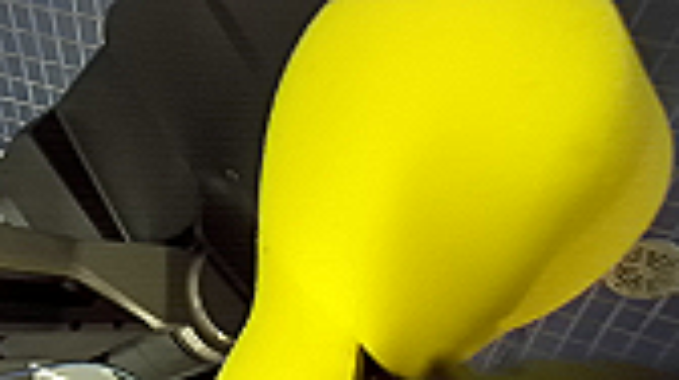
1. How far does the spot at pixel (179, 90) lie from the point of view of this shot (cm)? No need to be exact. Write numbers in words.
thirty-four centimetres
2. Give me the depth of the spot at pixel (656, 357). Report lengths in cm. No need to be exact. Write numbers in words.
sixty-seven centimetres
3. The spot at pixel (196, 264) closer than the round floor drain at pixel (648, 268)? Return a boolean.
true
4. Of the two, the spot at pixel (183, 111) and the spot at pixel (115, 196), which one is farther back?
the spot at pixel (115, 196)
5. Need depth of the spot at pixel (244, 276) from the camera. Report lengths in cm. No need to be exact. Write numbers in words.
thirty-six centimetres
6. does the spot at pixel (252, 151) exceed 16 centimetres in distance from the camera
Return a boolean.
true
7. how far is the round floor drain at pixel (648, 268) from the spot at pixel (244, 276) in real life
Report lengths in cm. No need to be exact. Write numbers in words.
sixty-nine centimetres
